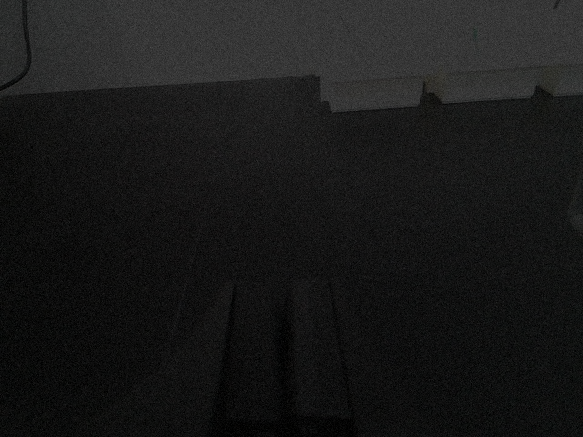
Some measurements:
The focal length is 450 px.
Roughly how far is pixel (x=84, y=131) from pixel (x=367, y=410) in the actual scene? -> 26.8in
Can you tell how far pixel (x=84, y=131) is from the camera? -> 26.2in
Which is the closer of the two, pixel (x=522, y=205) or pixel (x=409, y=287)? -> pixel (x=409, y=287)
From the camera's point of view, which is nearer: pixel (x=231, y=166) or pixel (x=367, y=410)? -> pixel (x=367, y=410)
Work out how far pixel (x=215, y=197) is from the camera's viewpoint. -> 18.6in
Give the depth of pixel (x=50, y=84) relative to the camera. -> 33.1in
